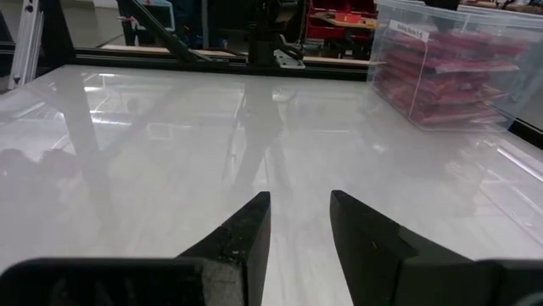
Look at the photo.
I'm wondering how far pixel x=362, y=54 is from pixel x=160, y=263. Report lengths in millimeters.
~2995 millimeters.
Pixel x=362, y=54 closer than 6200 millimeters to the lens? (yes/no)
Yes.
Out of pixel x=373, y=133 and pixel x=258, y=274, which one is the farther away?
Pixel x=373, y=133.
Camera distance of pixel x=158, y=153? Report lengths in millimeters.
~280 millimeters.
